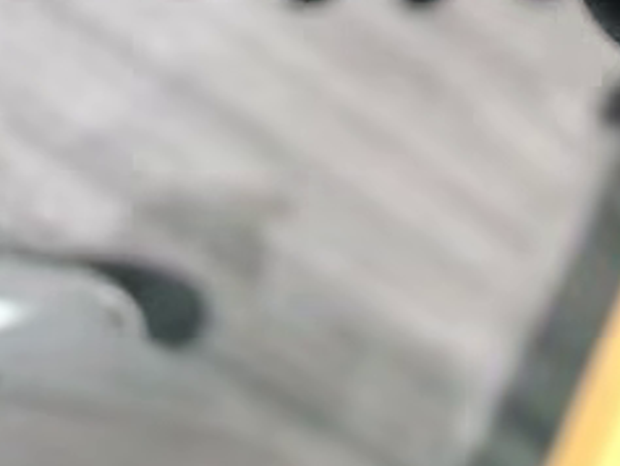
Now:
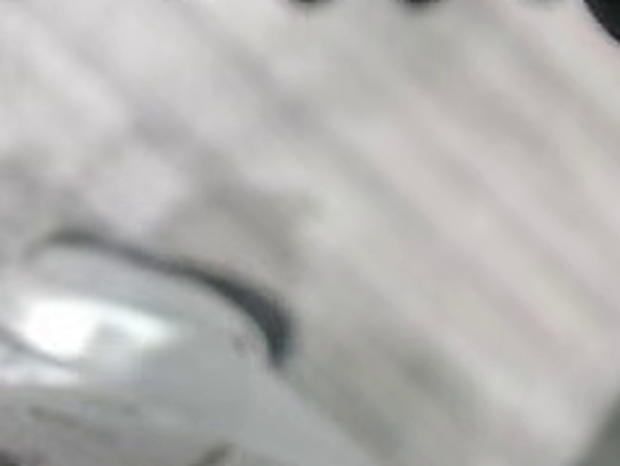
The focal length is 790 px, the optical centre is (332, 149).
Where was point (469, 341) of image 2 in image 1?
[384, 286]
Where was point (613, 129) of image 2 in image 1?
[497, 58]
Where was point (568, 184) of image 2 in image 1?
[461, 118]
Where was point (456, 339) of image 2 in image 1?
[371, 285]
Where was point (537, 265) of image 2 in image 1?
[441, 201]
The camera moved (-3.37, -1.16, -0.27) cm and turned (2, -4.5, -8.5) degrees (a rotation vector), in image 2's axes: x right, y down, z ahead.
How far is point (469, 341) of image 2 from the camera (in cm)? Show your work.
In image 1: (384, 286)
Lens distortion: small
Corrected for the turn = (384, 286) rotated by (-2, 4.5, 8.5) degrees = (424, 327)
Disparity in x = 424 - 469 = -45 px
Pixels from centre = 424 - 332 = 92 px
Depth = (focal length * move right - pixels from centre * move ahead) / disparity = (790 * (-3.37) - 92 * (-0.27)) / (-45) = (-2662.3 - (-24.84)) / (-45) = -2637.46 / (-45) = 58.6 cm
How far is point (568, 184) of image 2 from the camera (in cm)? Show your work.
In image 1: (461, 118)
Lens distortion: small
Corrected for the turn = (461, 118) rotated by (-2, 4.5, 8.5) degrees = (527, 170)
Disparity in x = 527 - 568 = -41 px
Pixels from centre = 527 - 332 = 195 px
Depth = (focal length * move right - pixels from centre * move ahead) / disparity = (790 * (-3.37) - 195 * (-0.27)) / (-41) = (-2662.3 - (-52.65)) / (-41) = -2609.65 / (-41) = 63.7 cm
